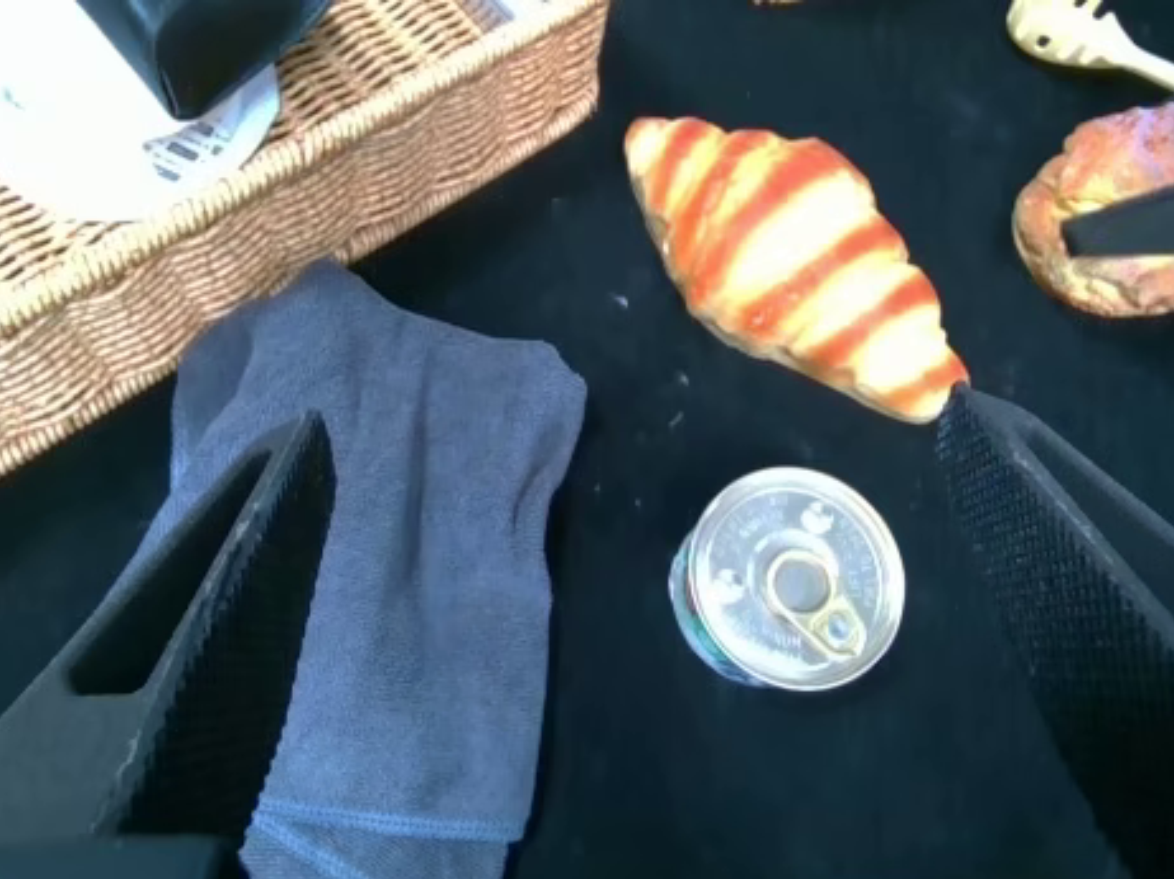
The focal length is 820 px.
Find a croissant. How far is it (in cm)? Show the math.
Position in the image: (796, 278)
Endpoints: (701, 119), (882, 413)
Span in the image = √((882 - 701)² + (413 - 119)²) = 345 px
Real span ≈ 12.5 cm
Depth = focal length × real span / span in the image = 820 × 12.5 / 345 = 29.7 cm
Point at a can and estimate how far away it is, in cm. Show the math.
Position in the image: (783, 570)
Endpoints: (708, 505), (870, 667)
Span in the image = √((870 - 708)² + (667 - 505)²) = 229 px
Real span ≈ 6.6 cm
Depth = focal length × real span / span in the image = 820 × 6.6 / 229 = 23.6 cm
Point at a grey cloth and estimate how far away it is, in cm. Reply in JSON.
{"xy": [395, 801], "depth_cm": 23.1}
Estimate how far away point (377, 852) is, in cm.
23.1
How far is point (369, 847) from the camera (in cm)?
23.1
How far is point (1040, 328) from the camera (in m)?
0.325
